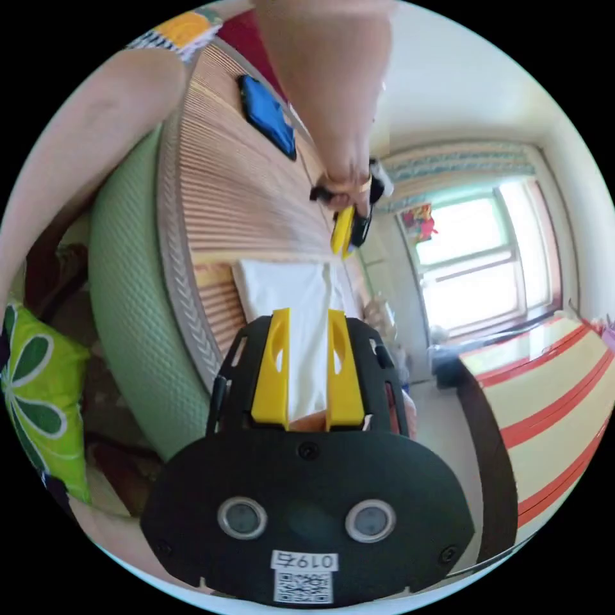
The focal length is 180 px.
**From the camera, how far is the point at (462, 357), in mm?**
1759 mm

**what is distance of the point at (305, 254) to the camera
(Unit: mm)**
576 mm

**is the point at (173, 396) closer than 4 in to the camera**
no

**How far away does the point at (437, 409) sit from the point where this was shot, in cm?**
202.6 cm

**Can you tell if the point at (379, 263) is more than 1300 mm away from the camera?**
yes

